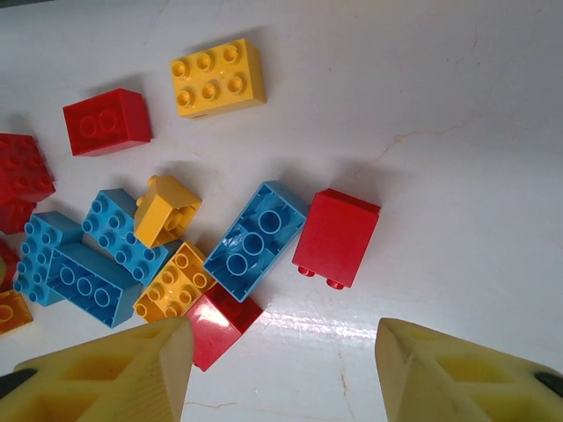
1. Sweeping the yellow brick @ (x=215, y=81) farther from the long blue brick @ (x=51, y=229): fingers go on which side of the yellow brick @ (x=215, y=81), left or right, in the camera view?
left
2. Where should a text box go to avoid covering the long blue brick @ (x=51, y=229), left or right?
right
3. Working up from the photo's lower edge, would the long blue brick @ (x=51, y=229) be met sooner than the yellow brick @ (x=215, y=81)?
yes
